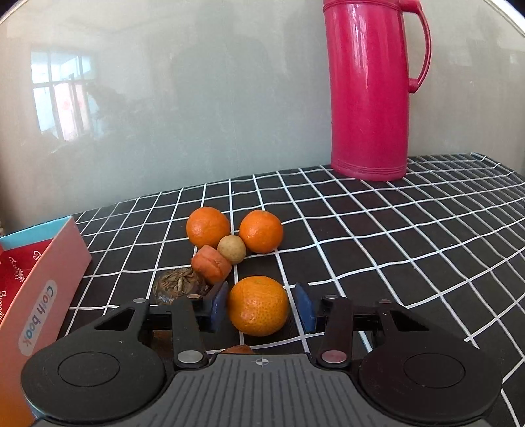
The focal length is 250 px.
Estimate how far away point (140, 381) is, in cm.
4.6
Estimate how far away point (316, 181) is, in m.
0.356
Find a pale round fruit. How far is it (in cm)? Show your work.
Pixel: (232, 248)
Edges: (222, 238), (243, 259)
Apparent size = √((243 − 222)² + (259 − 238)²) = 30 px
True size ≈ 2.5 cm
Depth = focal length × true size ÷ apparent size = 250 × 2.5 ÷ 30 = 20.8 cm
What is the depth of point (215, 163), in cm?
41.6
